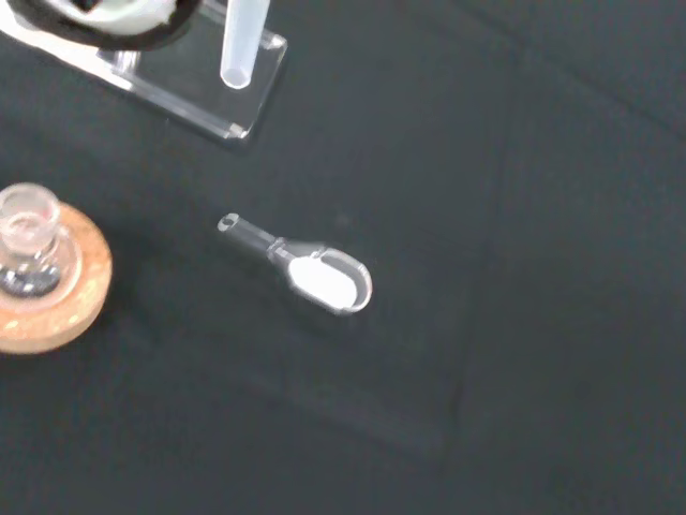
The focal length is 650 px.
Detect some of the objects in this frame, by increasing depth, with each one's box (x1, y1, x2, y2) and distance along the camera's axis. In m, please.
- clear glass flask: [0, 183, 81, 312], 0.318 m
- round cork ring: [0, 204, 113, 354], 0.332 m
- white powder: [288, 258, 358, 310], 0.428 m
- clear glass weighing funnel: [218, 214, 373, 315], 0.429 m
- clear acrylic stand: [0, 0, 287, 143], 0.451 m

